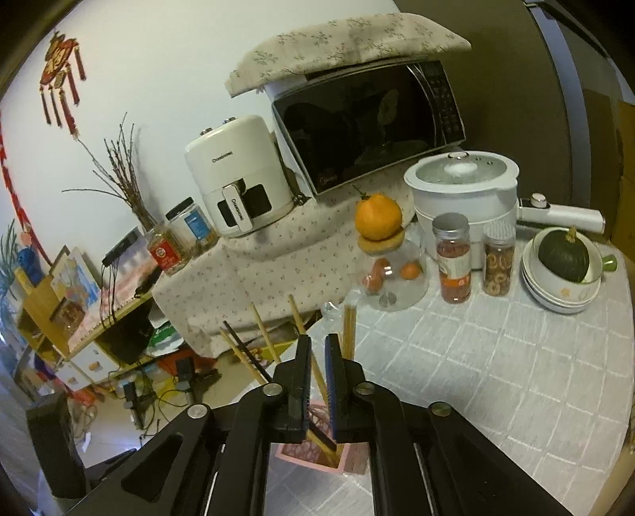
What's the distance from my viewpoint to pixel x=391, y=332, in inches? 15.5 inches
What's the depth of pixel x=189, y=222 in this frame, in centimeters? 58.4 centimeters
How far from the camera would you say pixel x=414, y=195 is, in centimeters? 41.2 centimeters
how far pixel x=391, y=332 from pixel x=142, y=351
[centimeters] 94.4 centimeters
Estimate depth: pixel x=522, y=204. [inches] 12.9 inches
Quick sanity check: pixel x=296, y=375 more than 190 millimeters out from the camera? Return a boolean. False
